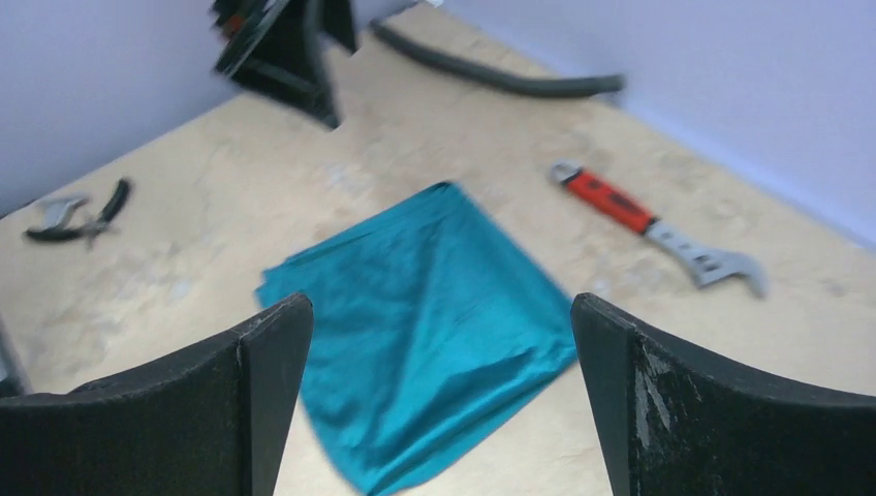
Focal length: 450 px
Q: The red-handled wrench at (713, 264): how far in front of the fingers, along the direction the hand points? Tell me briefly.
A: About 195mm, forward only.
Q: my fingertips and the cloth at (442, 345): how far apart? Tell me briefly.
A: Around 280mm to the cloth at (442, 345).
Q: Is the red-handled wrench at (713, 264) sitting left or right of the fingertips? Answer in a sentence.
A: It's right for the red-handled wrench at (713, 264).
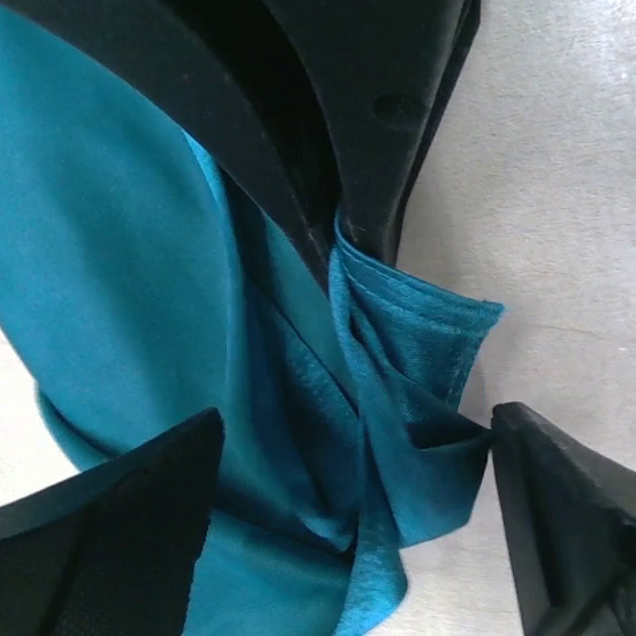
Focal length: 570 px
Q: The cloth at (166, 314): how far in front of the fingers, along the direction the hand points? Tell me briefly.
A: About 28mm, forward only.
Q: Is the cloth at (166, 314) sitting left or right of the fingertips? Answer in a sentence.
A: It's left for the cloth at (166, 314).
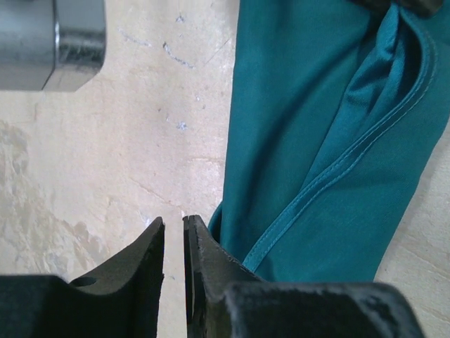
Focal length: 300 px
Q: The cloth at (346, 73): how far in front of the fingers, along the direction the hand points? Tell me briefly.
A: About 60mm, forward only.
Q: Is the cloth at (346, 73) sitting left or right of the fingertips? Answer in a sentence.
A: It's right for the cloth at (346, 73).
